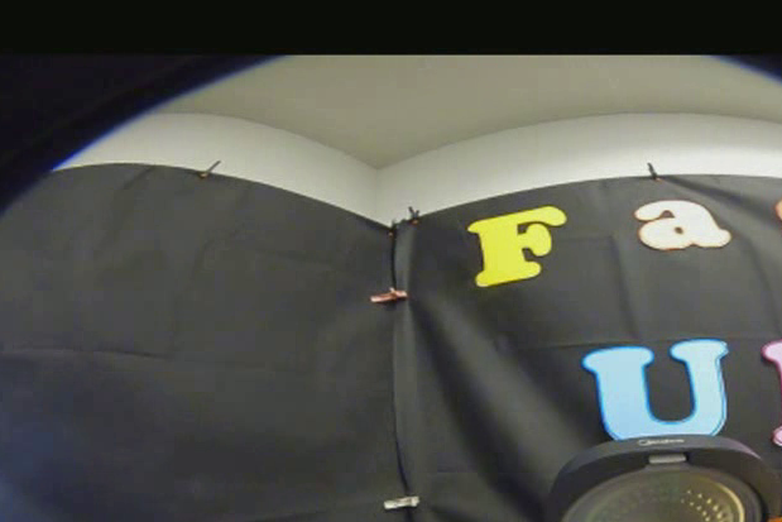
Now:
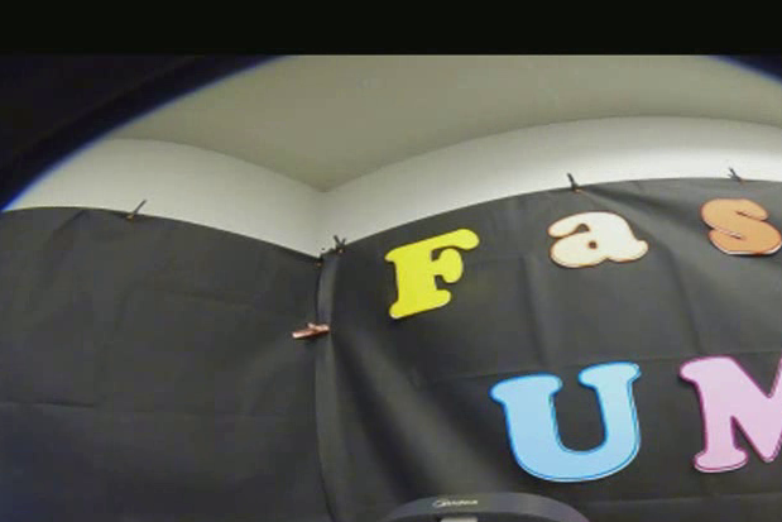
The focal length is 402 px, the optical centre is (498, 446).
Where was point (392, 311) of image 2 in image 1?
[478, 280]
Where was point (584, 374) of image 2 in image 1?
[675, 349]
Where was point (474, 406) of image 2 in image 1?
[564, 374]
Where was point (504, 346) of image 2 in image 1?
[596, 318]
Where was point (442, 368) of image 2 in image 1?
[531, 336]
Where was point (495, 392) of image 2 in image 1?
[588, 361]
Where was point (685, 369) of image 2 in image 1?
[768, 350]
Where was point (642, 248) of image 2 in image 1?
[725, 236]
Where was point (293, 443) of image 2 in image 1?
[370, 408]
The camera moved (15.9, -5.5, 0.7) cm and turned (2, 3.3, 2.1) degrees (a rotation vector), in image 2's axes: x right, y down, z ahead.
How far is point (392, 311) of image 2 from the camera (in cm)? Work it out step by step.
Match in image 1: (478, 280)
Lens distortion: too large to triangulate
Estimated depth ≈ 103.7 cm
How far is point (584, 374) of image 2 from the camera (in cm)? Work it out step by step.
Match in image 1: (675, 349)
Lens distortion: too large to triangulate
Estimated depth ≈ 86.3 cm
